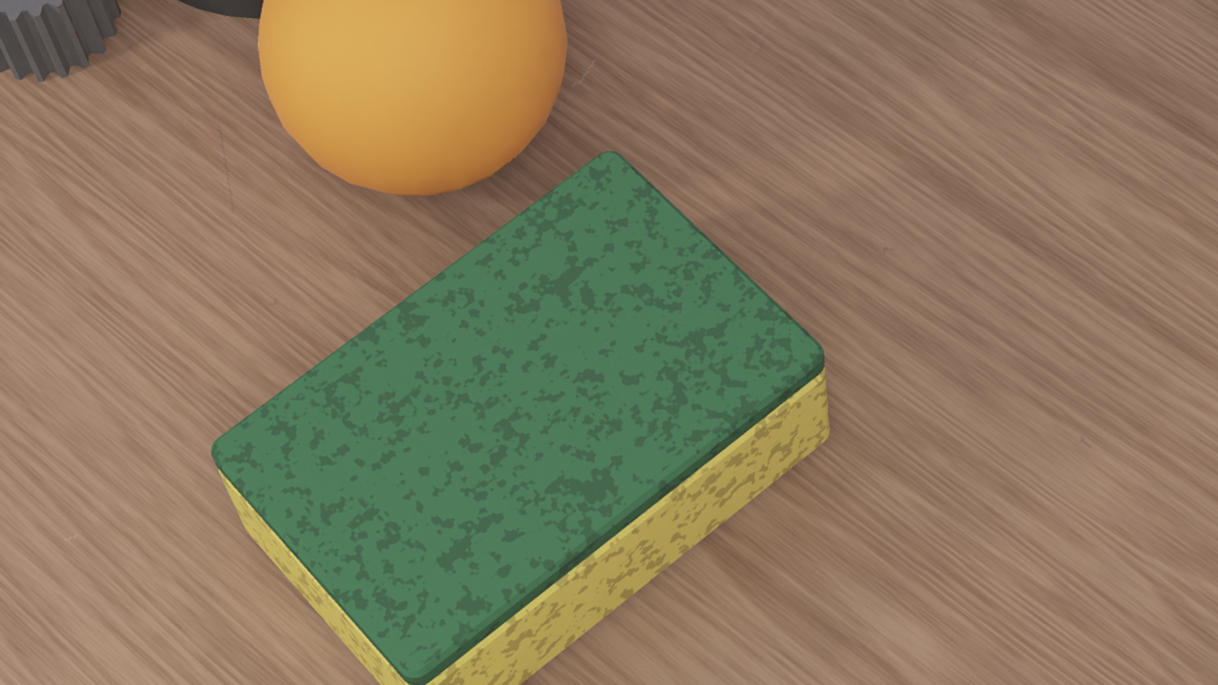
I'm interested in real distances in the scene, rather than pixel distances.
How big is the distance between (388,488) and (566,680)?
54 millimetres

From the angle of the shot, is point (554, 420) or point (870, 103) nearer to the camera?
point (554, 420)

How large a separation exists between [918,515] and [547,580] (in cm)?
8.4

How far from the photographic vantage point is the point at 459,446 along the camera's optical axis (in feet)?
1.878

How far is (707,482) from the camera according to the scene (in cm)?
57.7

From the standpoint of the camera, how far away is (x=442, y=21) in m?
0.598

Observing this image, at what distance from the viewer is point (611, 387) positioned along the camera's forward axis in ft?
1.889

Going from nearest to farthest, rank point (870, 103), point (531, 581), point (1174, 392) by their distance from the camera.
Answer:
point (531, 581), point (1174, 392), point (870, 103)

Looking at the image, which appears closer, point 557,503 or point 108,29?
point 557,503

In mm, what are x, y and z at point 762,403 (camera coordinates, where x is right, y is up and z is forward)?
(30, -12, 571)

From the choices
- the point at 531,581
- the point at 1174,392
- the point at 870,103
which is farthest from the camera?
the point at 870,103

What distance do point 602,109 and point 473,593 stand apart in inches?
5.60

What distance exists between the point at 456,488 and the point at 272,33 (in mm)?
112

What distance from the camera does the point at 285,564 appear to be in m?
0.588

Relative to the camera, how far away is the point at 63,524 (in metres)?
0.613

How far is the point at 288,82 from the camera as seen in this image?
0.610 m

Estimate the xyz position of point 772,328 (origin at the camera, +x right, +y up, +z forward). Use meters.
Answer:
(0.033, 0.003, 0.579)

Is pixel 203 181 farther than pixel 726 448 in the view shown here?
Yes

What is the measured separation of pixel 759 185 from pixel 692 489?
0.303ft

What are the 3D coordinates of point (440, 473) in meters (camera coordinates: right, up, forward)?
(-0.033, -0.026, 0.570)

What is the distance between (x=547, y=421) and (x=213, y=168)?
126mm

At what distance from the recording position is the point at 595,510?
1.844ft

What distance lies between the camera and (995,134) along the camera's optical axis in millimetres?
639
